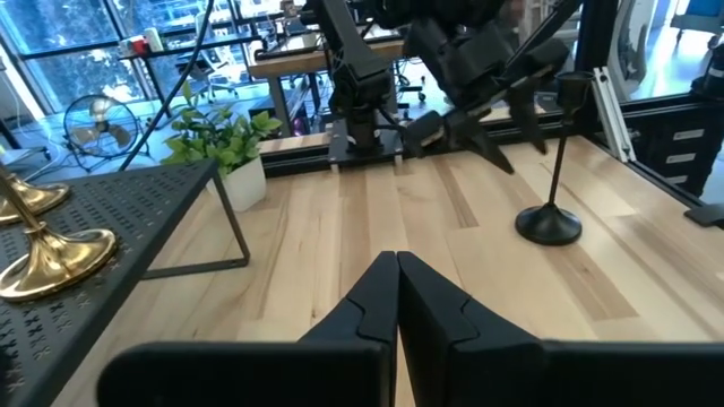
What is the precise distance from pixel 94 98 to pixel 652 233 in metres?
4.44

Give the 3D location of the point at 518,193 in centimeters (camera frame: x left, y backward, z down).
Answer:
(-20.8, -49.4, -1.8)

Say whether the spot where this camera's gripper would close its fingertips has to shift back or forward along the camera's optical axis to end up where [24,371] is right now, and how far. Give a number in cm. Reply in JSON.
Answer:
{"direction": "forward", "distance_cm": 6.2}

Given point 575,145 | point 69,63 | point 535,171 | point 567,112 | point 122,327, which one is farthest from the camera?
point 69,63

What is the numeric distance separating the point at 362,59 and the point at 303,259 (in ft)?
0.91

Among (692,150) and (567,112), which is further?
(692,150)

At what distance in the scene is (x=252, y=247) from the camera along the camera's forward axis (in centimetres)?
48.0

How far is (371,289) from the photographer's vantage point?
79 mm

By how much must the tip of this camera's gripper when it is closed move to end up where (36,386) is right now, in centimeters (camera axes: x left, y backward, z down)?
(15.8, -5.5, 6.2)

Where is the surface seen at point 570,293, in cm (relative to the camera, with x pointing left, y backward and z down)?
(-19.1, -33.8, 8.0)

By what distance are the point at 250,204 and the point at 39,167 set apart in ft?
13.26

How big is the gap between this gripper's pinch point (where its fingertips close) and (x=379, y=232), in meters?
0.36

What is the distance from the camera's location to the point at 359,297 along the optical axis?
75 millimetres

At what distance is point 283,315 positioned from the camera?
1.211ft

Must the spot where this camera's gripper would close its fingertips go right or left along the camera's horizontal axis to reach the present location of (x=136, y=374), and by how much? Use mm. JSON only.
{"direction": "left", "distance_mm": 32}

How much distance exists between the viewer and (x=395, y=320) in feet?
0.23

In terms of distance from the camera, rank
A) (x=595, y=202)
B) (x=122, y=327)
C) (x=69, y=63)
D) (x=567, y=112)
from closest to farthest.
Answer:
1. (x=567, y=112)
2. (x=122, y=327)
3. (x=595, y=202)
4. (x=69, y=63)

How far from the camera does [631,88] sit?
1695mm

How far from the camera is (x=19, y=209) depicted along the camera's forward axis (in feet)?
0.76

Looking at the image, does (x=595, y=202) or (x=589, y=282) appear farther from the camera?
(x=595, y=202)

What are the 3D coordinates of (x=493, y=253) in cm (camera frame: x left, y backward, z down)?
(-14.1, -40.0, 5.1)

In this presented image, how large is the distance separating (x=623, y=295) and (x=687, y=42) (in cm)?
459.6

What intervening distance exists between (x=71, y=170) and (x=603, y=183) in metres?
4.03

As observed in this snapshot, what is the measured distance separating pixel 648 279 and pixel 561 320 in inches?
3.99

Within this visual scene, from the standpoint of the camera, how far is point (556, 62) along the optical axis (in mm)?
328

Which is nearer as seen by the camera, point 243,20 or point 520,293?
point 520,293

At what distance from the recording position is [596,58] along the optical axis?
0.55m
